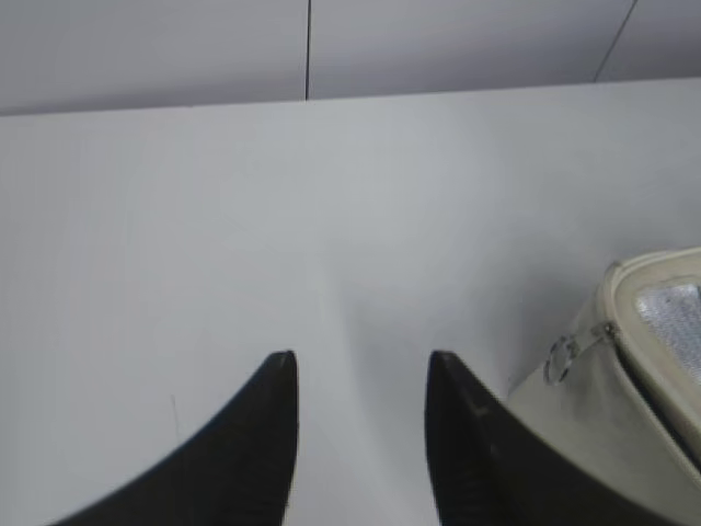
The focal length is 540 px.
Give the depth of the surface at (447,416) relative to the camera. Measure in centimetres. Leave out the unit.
9.9
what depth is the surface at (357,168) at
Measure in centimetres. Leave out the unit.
50.8
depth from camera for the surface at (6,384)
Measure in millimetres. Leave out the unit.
354
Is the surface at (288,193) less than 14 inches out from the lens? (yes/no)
No.
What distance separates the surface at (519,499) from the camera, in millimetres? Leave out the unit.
67
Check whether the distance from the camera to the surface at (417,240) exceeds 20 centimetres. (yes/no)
Yes.
